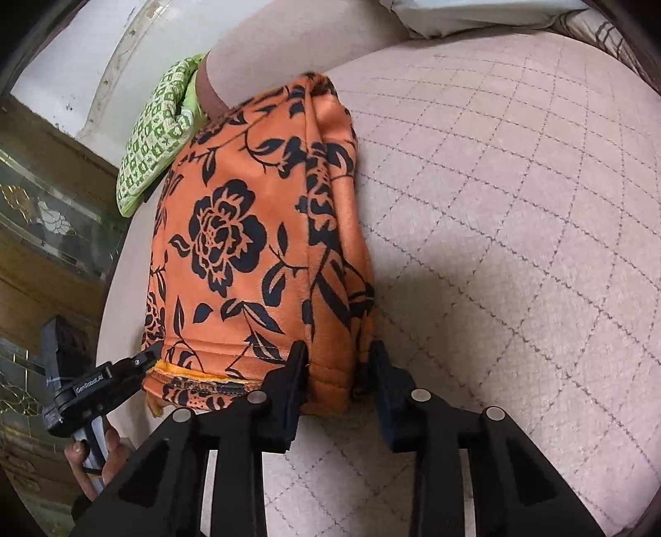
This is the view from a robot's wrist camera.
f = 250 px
- Which of these two is further from the camera: the spot at pixel x=317, y=426, the spot at pixel x=192, y=123?
Options: the spot at pixel x=317, y=426 | the spot at pixel x=192, y=123
- the spot at pixel x=192, y=123
- Check: the spot at pixel x=515, y=314 nearer than 7cm to camera?
Options: No | Yes
- No
- What is the distance between the camera and the spot at pixel x=464, y=238?
Options: 37.5cm | 11.8cm | 21.0cm
- 11.8cm
- Where along the depth axis is the spot at pixel x=366, y=279, counting from the camera?
Options: 12.4cm | 5.9cm
- 12.4cm
- How far does the camera sit from the spot at pixel x=242, y=293?
Options: 27.2cm | 12.9cm
- 12.9cm
